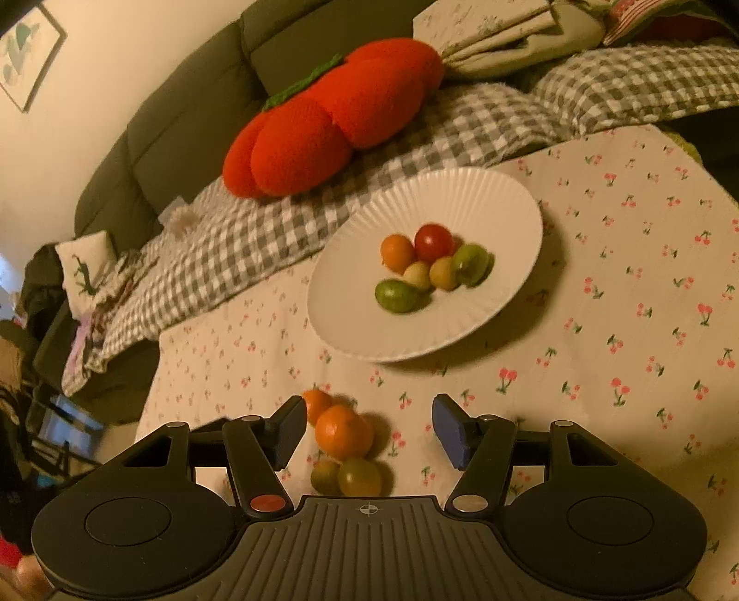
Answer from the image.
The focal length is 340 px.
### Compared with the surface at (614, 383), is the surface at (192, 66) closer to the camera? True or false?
False.

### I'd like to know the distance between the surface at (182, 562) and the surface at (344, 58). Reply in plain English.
Best guess: 528 mm.

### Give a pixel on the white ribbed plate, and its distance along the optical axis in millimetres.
(462, 194), 304 mm

